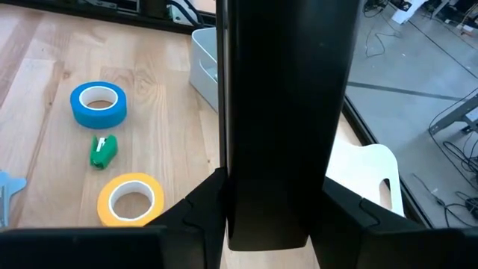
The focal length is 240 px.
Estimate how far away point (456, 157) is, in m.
2.20
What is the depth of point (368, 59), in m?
2.96
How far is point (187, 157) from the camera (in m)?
0.32
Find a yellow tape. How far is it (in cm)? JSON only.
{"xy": [135, 182], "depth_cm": 25.3}
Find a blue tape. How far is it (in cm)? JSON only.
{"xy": [105, 118], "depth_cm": 29.3}
